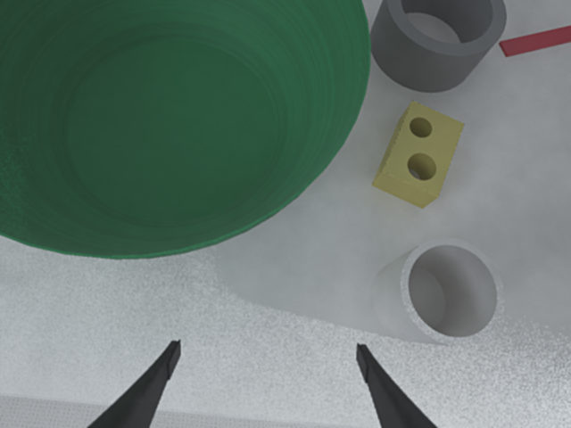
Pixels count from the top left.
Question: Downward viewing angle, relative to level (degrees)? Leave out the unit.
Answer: 72

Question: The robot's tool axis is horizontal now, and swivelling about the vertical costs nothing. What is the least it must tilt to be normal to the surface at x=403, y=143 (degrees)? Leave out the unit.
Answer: 90

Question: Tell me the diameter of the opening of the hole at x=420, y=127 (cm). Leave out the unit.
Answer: 1.8

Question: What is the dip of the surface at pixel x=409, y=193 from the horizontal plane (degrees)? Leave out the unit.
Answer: 90

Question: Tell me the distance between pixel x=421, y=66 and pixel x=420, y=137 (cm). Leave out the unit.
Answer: 5.7

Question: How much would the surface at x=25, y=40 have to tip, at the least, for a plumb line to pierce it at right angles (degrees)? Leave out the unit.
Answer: 62

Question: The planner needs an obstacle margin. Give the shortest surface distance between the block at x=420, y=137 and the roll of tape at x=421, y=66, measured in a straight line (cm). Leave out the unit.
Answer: 3.2

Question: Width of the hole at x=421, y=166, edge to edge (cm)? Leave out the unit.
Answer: 2.2

